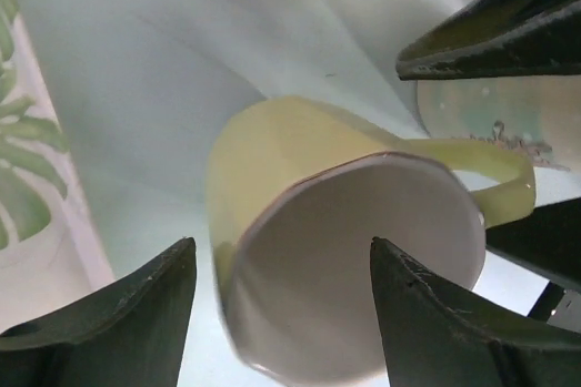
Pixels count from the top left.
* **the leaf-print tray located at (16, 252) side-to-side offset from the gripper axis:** Left by 11.8 centimeters
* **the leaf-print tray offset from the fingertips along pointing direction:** 2.1 centimeters
